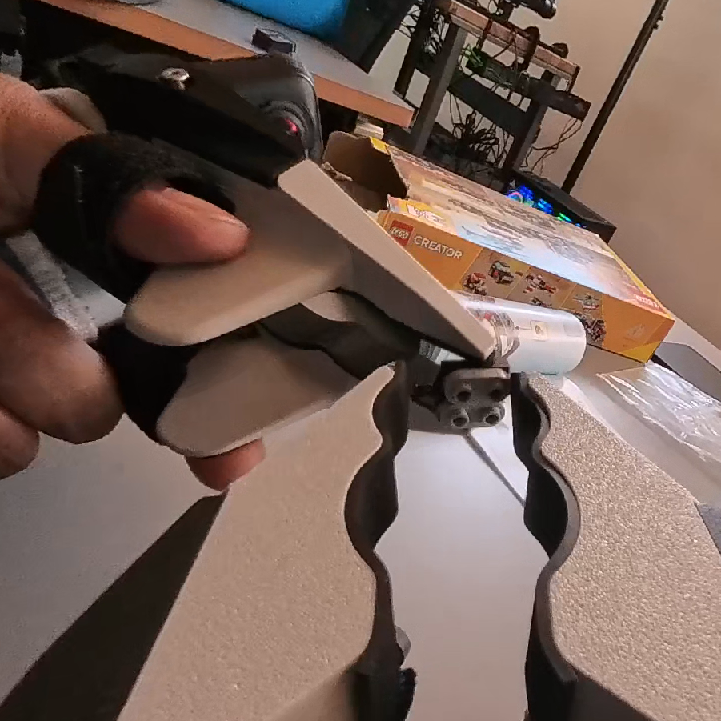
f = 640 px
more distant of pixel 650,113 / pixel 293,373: Pixel 650,113
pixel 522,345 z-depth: 39.1 centimetres
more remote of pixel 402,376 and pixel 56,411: Pixel 56,411
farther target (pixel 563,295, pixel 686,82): Pixel 686,82
